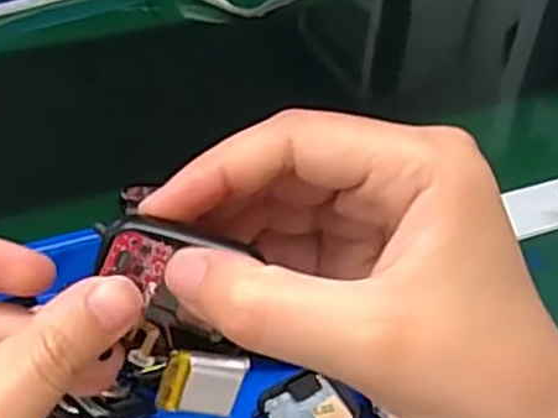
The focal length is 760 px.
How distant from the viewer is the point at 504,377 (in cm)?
18.4

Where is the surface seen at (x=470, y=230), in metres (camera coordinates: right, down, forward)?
(0.046, 0.005, 0.187)

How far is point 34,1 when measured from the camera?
26.97 inches

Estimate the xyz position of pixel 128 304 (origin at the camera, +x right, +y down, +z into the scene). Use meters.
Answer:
(-0.037, 0.023, 0.185)

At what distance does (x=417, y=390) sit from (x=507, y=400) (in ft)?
0.080

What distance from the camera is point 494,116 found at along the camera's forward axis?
3.384 ft

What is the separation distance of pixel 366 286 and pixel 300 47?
2142mm

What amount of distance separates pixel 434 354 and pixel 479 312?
17 mm

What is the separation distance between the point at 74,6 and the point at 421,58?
1310mm

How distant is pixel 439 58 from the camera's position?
6.185 feet

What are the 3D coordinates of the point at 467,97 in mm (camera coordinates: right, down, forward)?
(471, -282, 1920)

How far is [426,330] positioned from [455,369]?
0.012 metres

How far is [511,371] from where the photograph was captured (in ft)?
0.607

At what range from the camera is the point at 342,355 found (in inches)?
6.70

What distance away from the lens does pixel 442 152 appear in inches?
7.51

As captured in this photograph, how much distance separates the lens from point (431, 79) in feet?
6.323

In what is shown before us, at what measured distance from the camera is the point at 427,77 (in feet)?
6.307
